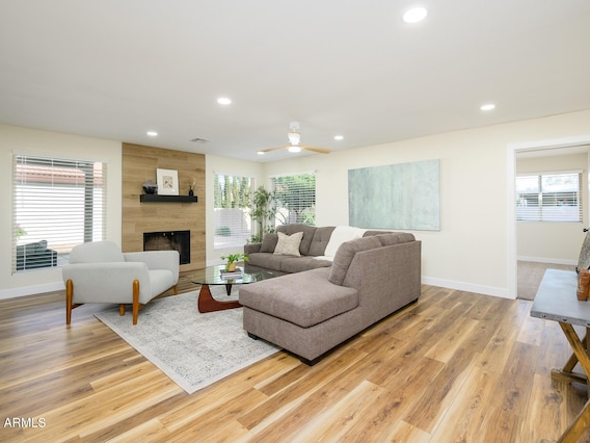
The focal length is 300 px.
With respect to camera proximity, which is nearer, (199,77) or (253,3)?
(253,3)

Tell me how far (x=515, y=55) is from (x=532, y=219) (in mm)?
6455

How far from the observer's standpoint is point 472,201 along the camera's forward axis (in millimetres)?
4415

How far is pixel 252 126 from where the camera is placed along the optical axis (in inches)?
172

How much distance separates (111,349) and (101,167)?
3.63m

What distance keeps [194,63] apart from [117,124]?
2.41 meters

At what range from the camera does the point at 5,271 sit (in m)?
4.31

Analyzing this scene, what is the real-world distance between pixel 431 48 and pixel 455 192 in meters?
2.92

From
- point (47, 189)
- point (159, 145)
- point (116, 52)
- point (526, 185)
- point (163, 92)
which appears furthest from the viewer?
point (526, 185)

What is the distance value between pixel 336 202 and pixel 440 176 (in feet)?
6.92

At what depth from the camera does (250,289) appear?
277 centimetres

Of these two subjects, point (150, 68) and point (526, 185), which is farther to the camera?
point (526, 185)

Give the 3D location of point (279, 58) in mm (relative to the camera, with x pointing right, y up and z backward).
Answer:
(-120, 1326, -2423)

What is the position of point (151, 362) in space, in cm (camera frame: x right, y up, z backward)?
(-116, -114, -244)

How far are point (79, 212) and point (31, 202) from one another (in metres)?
0.59

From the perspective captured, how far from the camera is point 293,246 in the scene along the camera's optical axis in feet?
17.4

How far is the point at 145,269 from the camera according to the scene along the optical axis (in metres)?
3.33

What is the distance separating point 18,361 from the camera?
247 cm

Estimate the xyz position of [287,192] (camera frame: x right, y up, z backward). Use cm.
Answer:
(-18, 69, -719)

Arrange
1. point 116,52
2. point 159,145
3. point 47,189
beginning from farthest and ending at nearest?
point 159,145, point 47,189, point 116,52

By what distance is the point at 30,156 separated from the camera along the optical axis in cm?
451

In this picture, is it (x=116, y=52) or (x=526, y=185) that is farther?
(x=526, y=185)

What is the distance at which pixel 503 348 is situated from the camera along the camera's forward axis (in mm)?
2589
